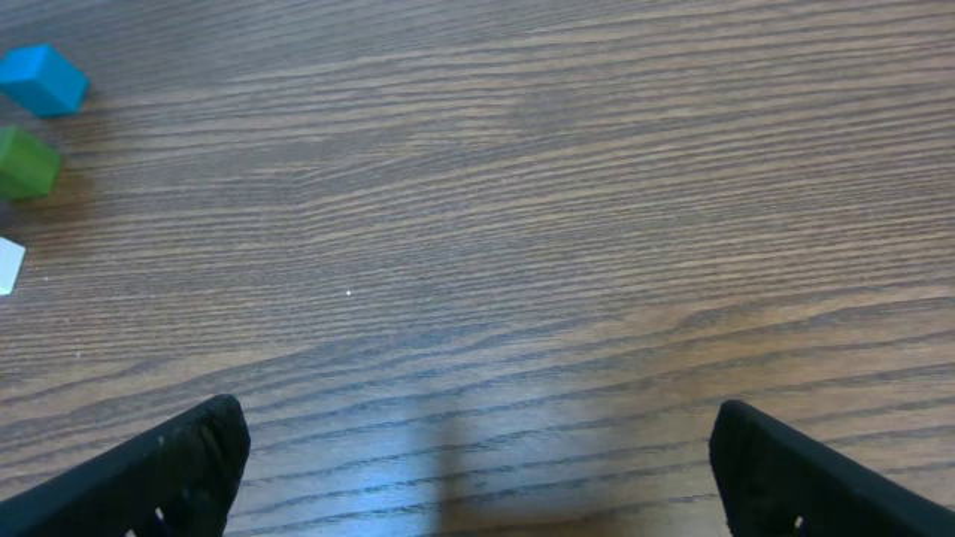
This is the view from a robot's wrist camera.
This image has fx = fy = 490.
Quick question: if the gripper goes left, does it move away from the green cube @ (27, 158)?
No.
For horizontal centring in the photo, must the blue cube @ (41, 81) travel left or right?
Right.
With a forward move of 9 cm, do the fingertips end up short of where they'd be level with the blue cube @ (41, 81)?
Yes.
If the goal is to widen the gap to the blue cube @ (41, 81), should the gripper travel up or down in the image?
Down.
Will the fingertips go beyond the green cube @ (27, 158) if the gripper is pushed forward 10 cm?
No.
